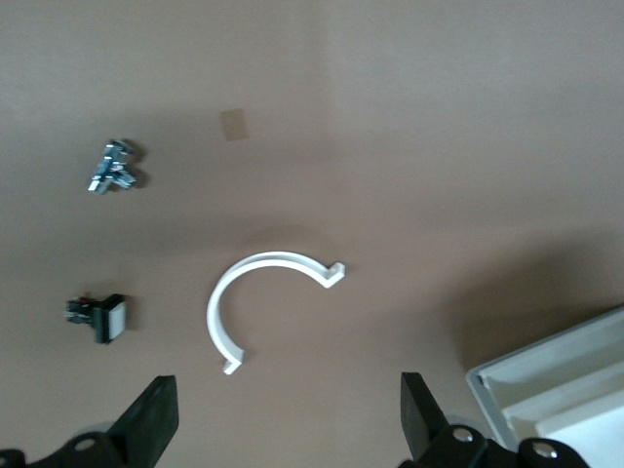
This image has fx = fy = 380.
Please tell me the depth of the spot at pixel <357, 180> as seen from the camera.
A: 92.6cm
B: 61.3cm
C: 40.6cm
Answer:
C
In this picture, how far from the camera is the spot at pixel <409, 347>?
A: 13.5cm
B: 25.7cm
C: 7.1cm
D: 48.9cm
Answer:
D
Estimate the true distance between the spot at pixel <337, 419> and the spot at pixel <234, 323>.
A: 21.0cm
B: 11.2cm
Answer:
A
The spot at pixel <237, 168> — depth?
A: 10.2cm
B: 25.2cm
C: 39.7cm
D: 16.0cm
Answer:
C
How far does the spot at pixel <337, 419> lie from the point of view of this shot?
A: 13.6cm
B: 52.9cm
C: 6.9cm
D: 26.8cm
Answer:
B
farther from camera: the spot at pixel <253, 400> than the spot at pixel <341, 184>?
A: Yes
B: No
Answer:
A
